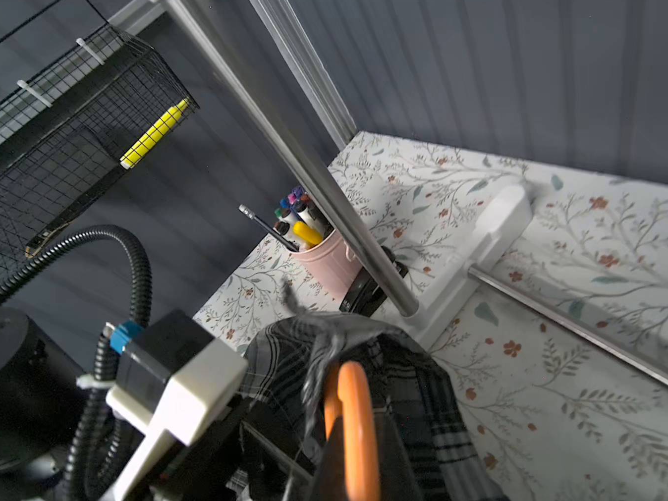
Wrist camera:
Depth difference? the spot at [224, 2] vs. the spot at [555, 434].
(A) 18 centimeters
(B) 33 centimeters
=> B
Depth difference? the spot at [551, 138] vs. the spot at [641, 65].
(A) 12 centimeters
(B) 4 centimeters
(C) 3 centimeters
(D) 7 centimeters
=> A
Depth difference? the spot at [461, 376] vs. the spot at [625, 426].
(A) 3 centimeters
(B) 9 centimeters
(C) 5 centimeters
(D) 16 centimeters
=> B
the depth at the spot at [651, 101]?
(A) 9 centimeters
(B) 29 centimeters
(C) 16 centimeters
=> B
